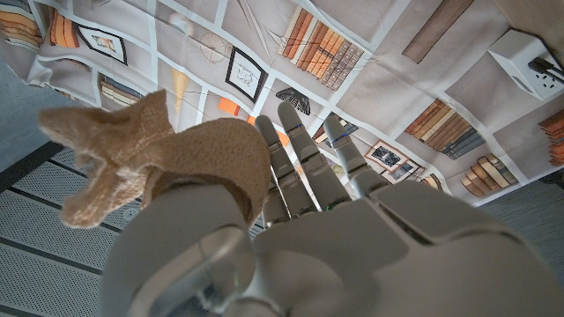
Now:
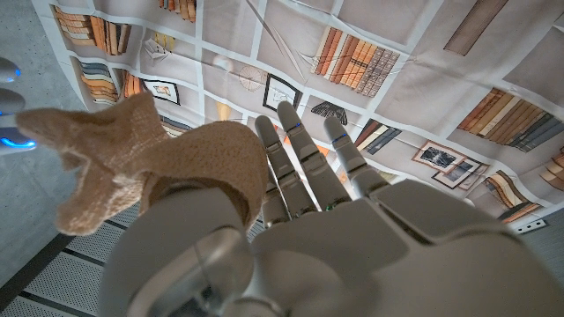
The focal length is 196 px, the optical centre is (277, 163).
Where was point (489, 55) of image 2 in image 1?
[437, 67]
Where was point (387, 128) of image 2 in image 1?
[346, 123]
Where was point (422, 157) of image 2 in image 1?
[373, 154]
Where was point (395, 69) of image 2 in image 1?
[358, 65]
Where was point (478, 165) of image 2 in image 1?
[417, 167]
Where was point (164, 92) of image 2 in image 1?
[106, 46]
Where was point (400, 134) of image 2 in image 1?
[356, 130]
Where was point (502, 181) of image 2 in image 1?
[433, 183]
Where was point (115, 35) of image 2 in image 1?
out of view
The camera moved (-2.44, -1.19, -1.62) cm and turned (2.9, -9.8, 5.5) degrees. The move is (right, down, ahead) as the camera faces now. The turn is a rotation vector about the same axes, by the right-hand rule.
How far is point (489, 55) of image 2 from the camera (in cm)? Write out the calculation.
Same point in image 1: (437, 67)
Lens distortion: small, but non-square pixels can throw off triangulation
Estimated depth ≈ 42.6 cm
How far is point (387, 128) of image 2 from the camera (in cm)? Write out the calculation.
Same point in image 1: (346, 123)
Lens distortion: small
Without the rotation = (346, 123) rotated by (-2.9, 9.8, -5.5) degrees = (381, 122)
Disparity in x = 381 - 387 = -6 px, too small to triangulate
Estimated depth ≈ 56.7 cm
